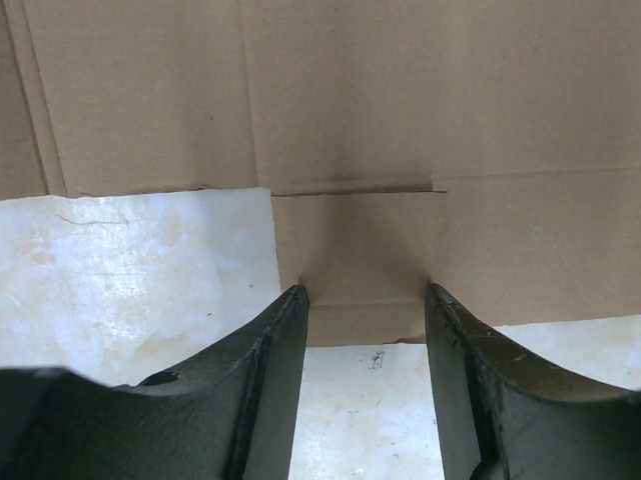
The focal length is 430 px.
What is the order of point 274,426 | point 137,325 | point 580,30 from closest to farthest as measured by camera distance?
1. point 274,426
2. point 580,30
3. point 137,325

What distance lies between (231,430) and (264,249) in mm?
90

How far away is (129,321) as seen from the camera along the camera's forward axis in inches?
6.31

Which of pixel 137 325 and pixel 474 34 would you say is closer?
pixel 474 34

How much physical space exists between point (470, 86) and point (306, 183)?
0.208 feet

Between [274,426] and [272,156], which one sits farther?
[272,156]

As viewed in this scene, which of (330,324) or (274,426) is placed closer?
(274,426)

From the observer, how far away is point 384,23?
134 millimetres

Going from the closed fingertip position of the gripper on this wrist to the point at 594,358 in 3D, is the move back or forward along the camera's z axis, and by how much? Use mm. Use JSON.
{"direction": "forward", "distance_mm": 20}

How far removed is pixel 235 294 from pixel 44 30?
0.323ft

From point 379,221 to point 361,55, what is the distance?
5.5cm

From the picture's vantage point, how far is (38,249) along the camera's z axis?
6.02 inches

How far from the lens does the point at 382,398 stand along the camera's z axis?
0.171m

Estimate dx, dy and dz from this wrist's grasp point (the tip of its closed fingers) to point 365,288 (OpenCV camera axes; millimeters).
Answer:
(1, -2, 10)

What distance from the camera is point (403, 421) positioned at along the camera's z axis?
174 mm

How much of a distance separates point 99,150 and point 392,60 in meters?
0.097

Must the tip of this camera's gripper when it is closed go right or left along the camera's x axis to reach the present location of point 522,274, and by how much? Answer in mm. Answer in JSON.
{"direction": "right", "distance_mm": 61}

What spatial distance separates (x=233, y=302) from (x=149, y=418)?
11.3 centimetres

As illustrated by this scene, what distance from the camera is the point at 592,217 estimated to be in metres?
0.151

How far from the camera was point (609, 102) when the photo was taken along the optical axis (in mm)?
140

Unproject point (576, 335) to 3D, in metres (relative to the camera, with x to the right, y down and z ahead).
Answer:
(0.104, 0.039, 0.165)

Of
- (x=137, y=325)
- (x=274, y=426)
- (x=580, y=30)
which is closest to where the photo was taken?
(x=274, y=426)

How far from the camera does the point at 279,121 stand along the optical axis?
0.143 m

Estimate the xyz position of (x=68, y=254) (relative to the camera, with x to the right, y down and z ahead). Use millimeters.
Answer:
(-84, 5, 154)

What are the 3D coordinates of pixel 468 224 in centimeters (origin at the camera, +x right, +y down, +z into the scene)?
(5.4, -0.6, 15.2)

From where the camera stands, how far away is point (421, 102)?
0.141m

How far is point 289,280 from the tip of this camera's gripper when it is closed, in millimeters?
28
